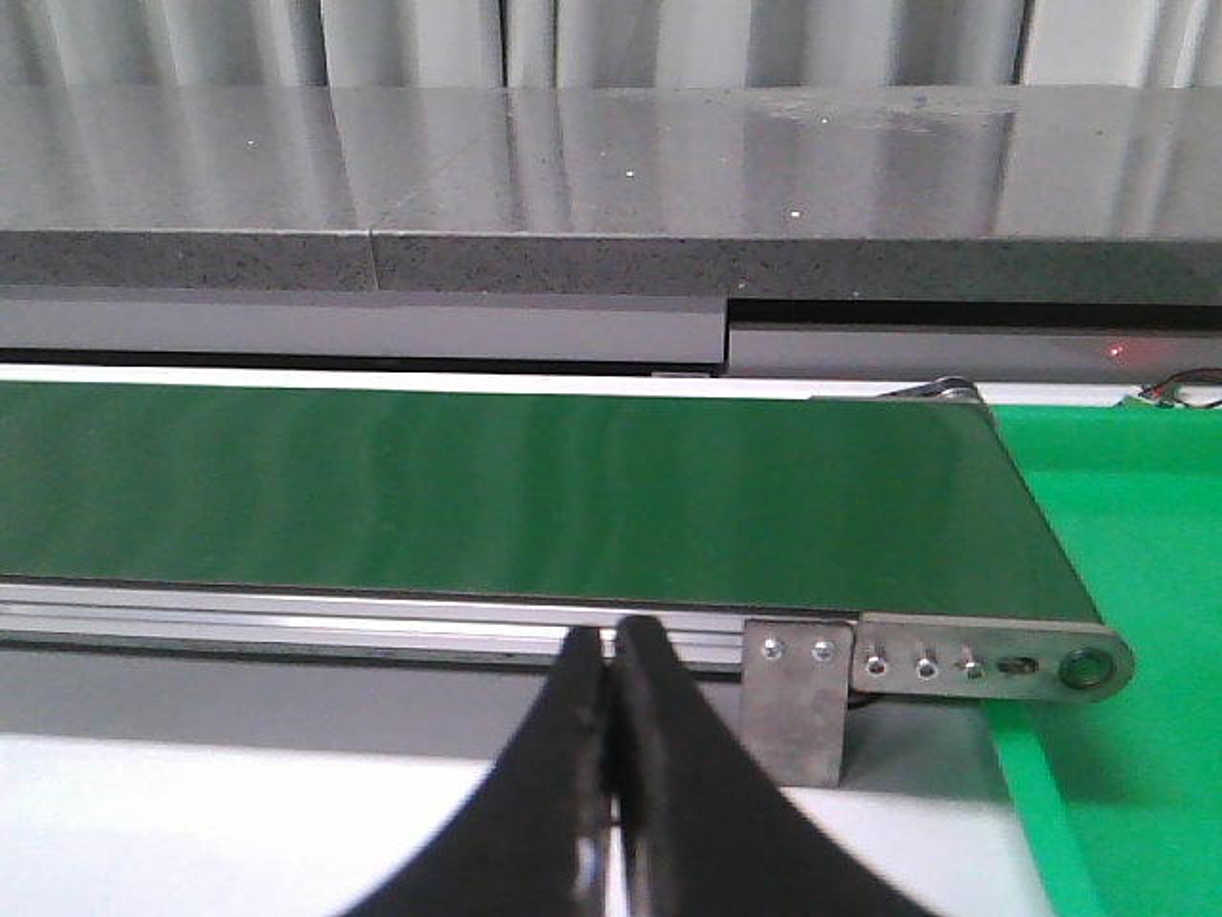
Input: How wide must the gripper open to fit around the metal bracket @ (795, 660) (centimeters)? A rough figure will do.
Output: 3 centimeters.
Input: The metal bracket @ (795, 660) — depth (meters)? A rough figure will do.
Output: 0.30 meters.
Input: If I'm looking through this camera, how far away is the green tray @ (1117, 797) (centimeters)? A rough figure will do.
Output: 31 centimeters.
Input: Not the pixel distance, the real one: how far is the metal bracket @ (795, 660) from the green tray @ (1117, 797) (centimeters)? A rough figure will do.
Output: 12 centimeters.
